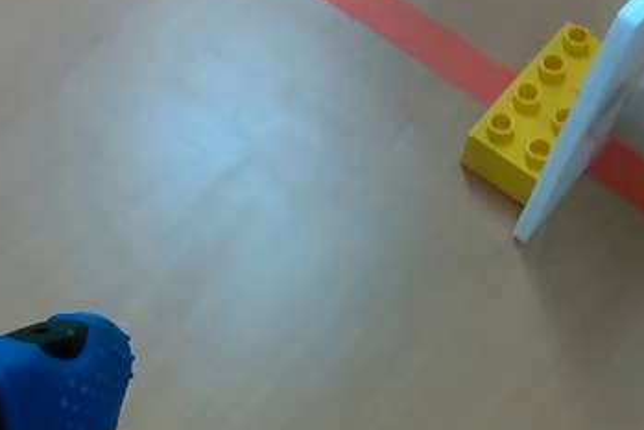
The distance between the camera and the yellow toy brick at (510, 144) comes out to 0.250 meters.
